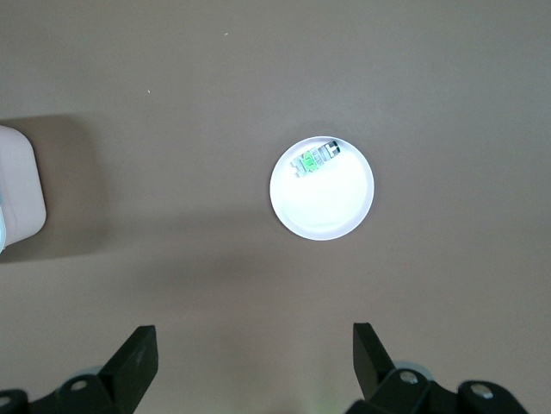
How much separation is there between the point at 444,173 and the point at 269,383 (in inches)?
20.65

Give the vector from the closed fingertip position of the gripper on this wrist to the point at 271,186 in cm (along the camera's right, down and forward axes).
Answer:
(0.1, -9.8, 42.6)

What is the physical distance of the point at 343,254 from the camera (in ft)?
2.046

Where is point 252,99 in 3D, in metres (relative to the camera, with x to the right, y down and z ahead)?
(-0.043, -0.190, 0.583)

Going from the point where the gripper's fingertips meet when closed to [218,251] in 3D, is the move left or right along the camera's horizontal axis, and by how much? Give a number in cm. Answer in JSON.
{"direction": "left", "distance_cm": 10.0}

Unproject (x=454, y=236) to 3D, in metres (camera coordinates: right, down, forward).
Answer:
(0.330, 0.053, 0.618)

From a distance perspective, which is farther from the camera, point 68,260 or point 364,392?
point 68,260

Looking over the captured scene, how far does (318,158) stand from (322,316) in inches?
11.89

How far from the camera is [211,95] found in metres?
0.582

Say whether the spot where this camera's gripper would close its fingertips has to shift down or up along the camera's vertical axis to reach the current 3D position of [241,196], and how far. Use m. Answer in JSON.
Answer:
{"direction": "up", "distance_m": 0.082}

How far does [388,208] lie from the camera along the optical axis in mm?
611

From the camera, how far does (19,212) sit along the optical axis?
52.0cm

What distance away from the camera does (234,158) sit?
1.963 ft

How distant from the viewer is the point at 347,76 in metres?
0.577

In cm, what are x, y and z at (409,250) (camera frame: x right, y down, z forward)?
(24.7, 7.9, 62.2)

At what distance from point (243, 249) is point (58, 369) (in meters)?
0.448

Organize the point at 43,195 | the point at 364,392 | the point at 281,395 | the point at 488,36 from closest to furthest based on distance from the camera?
the point at 364,392
the point at 488,36
the point at 43,195
the point at 281,395

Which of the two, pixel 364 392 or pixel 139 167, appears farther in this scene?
pixel 139 167

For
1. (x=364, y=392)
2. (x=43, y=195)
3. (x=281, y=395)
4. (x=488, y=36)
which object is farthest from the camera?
(x=281, y=395)

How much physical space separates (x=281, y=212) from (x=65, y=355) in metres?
0.515

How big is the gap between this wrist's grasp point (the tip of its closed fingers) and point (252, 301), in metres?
0.489

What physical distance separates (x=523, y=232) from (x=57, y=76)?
89.1 centimetres

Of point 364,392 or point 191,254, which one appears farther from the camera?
point 191,254

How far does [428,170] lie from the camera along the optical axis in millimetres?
600

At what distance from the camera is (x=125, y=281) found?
0.632 m

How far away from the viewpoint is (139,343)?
13.1 centimetres

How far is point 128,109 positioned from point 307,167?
0.332 metres
